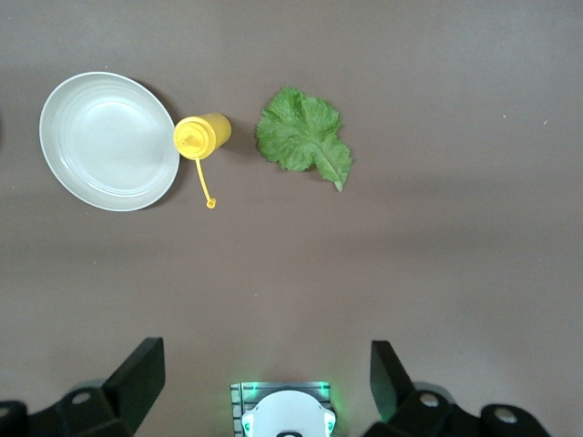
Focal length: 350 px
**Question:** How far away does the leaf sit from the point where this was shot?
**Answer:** ~512 mm

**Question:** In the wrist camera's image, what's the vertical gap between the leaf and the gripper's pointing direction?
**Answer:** 156 mm up

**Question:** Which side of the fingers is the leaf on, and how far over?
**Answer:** 21 mm to the right

